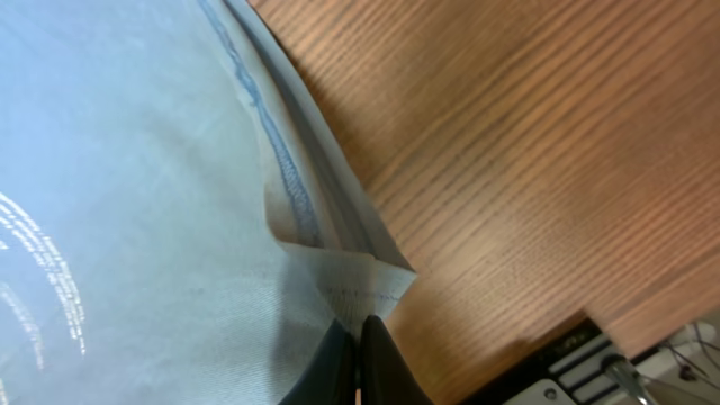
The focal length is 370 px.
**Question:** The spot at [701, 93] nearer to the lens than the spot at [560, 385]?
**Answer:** yes

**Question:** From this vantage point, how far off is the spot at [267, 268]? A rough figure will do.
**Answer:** Looking through the camera, the spot at [267, 268] is about 0.27 m away.

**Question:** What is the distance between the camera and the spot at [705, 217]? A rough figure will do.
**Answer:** The picture puts the spot at [705, 217] at a depth of 0.26 m.

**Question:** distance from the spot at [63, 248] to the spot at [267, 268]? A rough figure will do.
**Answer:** A straight line from the spot at [63, 248] to the spot at [267, 268] would be 0.16 m long.

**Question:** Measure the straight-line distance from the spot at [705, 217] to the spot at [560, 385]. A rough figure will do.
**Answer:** The segment joining the spot at [705, 217] and the spot at [560, 385] has a length of 0.16 m.

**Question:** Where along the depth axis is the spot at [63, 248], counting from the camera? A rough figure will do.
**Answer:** The camera sees the spot at [63, 248] at a depth of 0.28 m.

